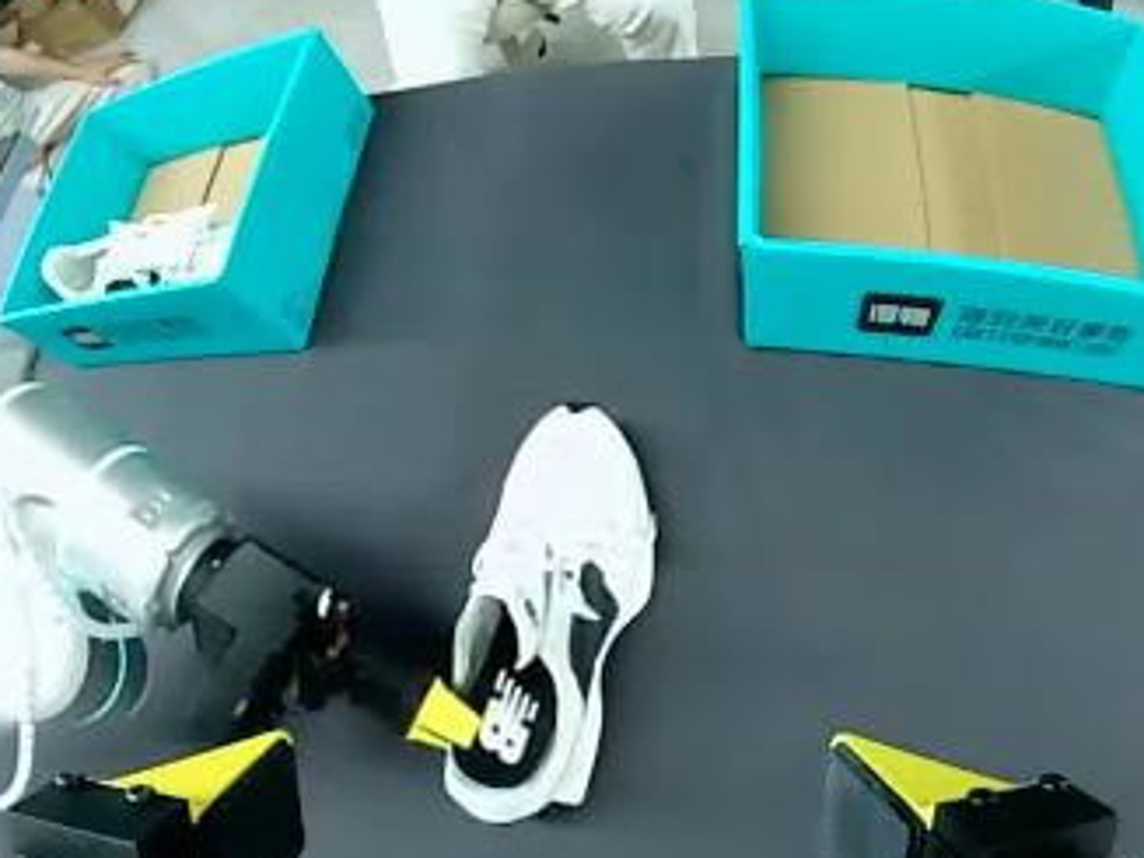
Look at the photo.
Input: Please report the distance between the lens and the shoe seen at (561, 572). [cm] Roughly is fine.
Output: 46
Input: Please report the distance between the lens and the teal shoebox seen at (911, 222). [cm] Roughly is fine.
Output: 54
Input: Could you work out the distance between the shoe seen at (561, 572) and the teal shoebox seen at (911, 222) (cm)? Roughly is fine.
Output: 41
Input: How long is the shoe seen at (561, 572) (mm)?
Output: 278
